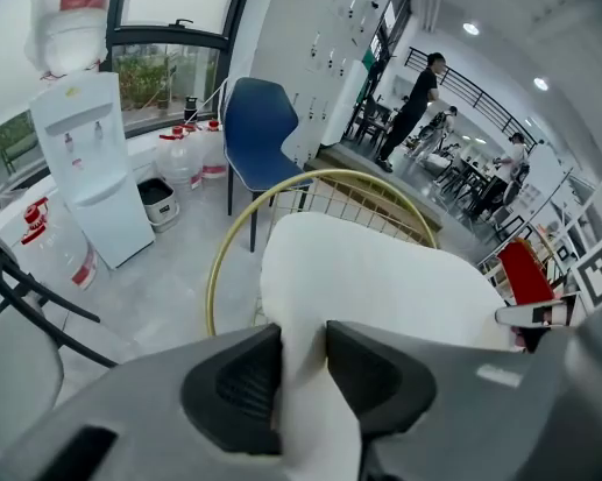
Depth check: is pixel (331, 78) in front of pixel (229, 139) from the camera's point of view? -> no
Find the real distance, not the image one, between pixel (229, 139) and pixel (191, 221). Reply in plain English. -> My estimate is 55.4 cm.
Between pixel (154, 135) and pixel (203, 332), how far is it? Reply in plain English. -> Somewhere around 119.9 cm.
